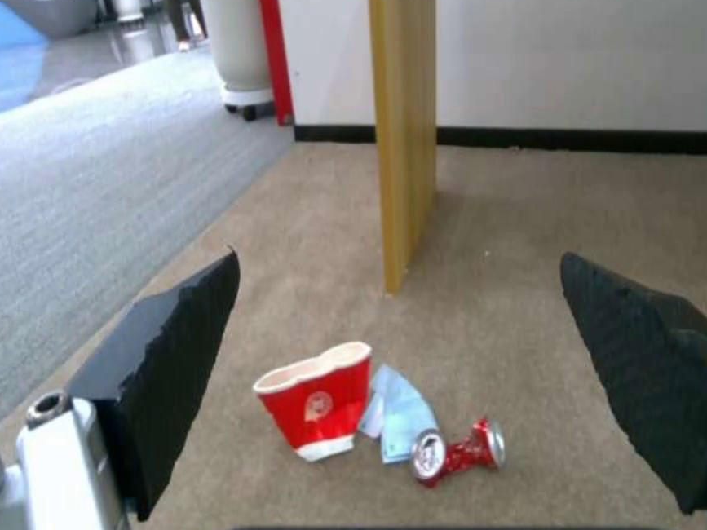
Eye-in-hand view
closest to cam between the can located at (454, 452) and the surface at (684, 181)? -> can located at (454, 452)
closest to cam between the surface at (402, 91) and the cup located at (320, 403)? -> cup located at (320, 403)
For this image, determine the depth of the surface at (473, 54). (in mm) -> 1079
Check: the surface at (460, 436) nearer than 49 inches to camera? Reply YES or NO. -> YES
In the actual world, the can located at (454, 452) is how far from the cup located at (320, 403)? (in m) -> 0.172
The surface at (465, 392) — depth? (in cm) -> 55.9
